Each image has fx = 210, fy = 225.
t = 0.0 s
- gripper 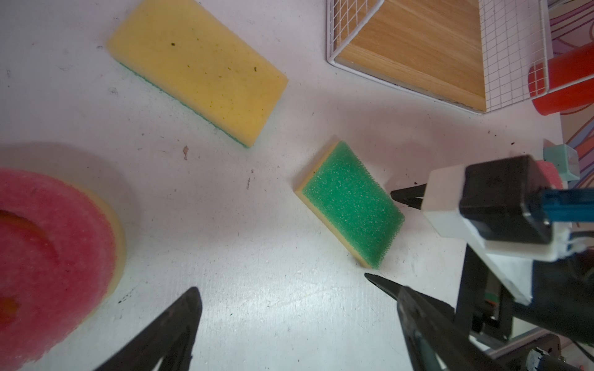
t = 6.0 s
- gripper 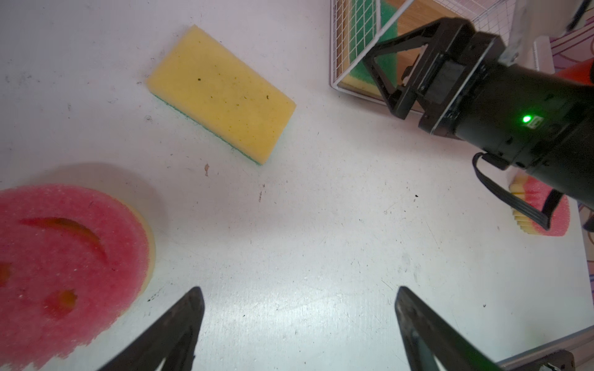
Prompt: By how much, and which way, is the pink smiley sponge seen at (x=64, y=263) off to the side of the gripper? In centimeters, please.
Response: left: 14.2

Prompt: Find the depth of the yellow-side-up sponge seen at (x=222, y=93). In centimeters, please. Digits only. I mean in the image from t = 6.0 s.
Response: 18.9

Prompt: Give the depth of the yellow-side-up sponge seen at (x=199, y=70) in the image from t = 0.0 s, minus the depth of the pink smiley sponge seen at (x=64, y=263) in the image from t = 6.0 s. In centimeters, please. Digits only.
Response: 3.5

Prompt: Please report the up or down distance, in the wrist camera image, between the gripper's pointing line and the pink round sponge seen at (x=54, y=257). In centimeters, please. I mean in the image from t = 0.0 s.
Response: up: 0.6

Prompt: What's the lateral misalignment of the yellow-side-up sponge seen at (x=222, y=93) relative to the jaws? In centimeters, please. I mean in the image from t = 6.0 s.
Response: left: 6.9

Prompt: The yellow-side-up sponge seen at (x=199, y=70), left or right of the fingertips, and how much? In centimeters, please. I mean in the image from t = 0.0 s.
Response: left: 7.7

